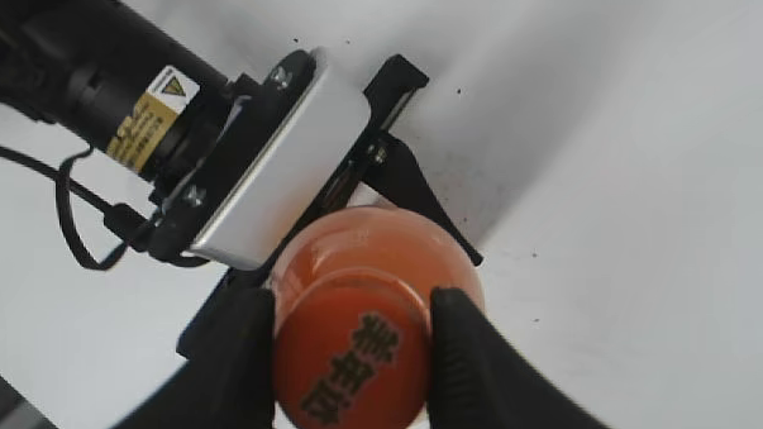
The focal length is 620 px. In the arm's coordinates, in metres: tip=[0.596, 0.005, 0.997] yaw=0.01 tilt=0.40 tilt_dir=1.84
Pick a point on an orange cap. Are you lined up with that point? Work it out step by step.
Orange cap: at (354, 367)
Spot straight below the gripper: (355, 335)
Error right in the image ≈ 0.002 m
Error up in the image ≈ -0.001 m
Image right, in the arm's axes = (cos(yaw), sin(yaw)) = (cos(0.01), sin(0.01)) = (1.000, 0.010)
Image up, in the arm's axes = (-sin(yaw), cos(yaw)) = (-0.010, 1.000)
Move = error right × image right + error up × image up = 0.002 × (1.000, 0.010) + (-0.001) × (-0.010, 1.000) = (0.002, -0.001) m
Goal = tip + move = (0.596, 0.005) + (0.002, -0.001) = (0.598, 0.004) m
Distance to move = √(0.002² + (-0.001)²) = 0.002 m
Lined up (within 0.02 m)? 0.002 < 0.02, so yes
